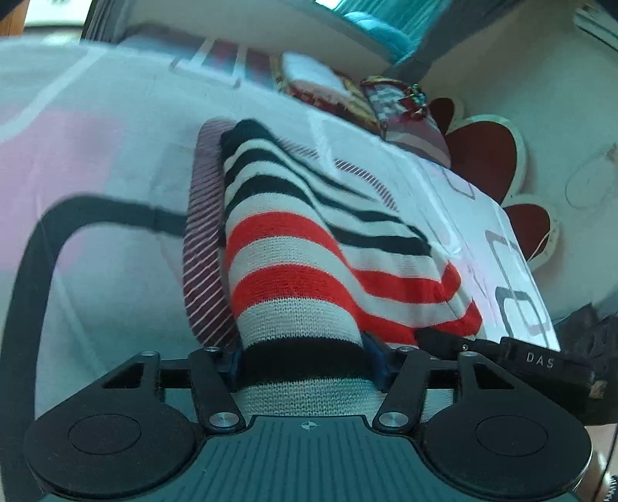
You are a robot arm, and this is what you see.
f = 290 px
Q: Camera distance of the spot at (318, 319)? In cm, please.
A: Roughly 12.1 cm
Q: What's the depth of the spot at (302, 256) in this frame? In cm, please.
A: Roughly 13.6 cm
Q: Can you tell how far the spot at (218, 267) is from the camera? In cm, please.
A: Roughly 18.4 cm
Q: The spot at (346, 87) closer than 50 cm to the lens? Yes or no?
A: No
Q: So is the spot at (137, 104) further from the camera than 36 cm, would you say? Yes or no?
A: No
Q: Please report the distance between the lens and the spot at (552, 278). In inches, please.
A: Roughly 42.0 in
